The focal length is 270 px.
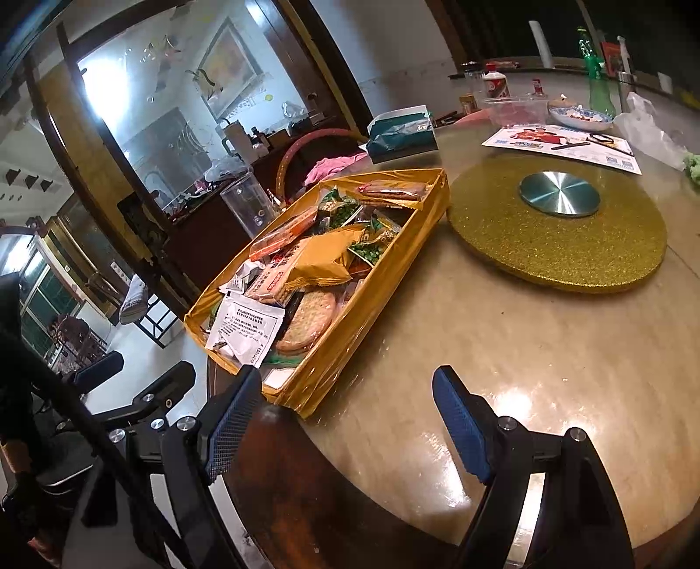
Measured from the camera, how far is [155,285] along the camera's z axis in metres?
1.073

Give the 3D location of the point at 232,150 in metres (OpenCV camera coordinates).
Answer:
(-0.611, -0.776, 1.193)

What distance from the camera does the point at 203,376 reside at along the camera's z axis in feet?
5.048

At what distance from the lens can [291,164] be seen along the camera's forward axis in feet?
4.248

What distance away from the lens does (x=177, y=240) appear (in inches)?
41.93

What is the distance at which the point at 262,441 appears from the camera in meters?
0.220

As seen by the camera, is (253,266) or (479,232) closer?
(479,232)

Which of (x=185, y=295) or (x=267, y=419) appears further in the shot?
(x=185, y=295)

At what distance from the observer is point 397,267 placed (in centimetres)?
23.1

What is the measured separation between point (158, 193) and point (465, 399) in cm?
143.9

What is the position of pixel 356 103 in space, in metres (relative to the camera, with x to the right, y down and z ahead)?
(0.066, -1.304, 1.486)

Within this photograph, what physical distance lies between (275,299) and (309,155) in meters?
1.377

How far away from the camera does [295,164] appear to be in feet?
4.310

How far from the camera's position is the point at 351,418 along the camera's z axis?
0.681 feet

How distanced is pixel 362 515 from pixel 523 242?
0.281 m

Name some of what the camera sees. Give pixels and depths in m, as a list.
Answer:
- worktop (525, 342): 0.184 m

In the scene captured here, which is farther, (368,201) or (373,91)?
(373,91)

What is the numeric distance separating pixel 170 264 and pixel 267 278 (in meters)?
1.105
